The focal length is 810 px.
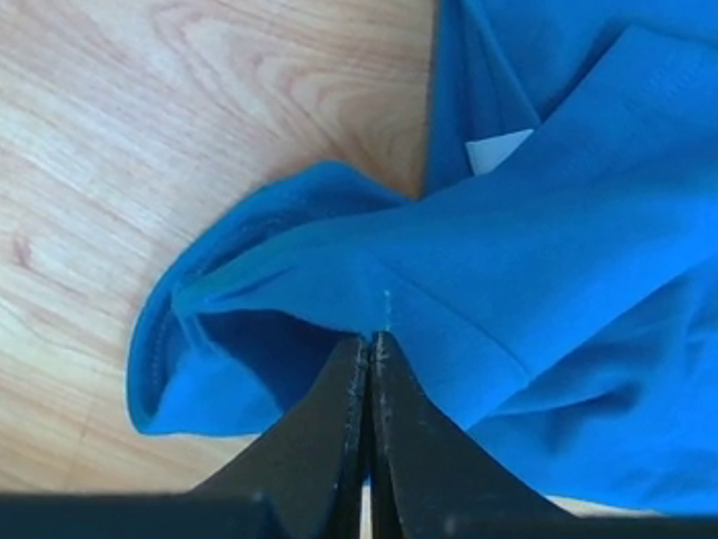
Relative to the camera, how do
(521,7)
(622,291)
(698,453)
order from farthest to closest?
(698,453) > (521,7) > (622,291)

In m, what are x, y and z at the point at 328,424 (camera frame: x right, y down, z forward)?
(-0.004, 0.019, 0.100)

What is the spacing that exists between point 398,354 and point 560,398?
11.5 cm

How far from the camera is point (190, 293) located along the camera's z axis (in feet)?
0.708

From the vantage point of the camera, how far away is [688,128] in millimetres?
225

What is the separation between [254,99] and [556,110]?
0.086m

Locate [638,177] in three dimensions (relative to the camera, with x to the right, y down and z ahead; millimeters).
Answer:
(76, -25, 217)

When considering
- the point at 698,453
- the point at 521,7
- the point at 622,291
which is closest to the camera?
the point at 622,291

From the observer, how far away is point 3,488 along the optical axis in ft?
0.827

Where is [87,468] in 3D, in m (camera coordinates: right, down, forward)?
(-0.085, 0.062, 0.253)

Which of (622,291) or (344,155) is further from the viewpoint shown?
(344,155)

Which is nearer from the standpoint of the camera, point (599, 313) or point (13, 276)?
point (599, 313)

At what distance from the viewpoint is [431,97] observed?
0.765ft

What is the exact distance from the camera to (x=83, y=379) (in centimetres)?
24.6

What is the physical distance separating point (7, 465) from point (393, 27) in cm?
17.7

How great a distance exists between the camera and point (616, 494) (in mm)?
258

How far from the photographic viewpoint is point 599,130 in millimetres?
226

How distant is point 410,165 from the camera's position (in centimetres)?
23.8

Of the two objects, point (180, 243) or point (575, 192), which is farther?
point (180, 243)

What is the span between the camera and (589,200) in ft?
0.681

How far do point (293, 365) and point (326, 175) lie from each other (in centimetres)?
5.4

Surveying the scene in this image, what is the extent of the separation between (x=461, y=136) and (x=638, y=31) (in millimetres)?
58
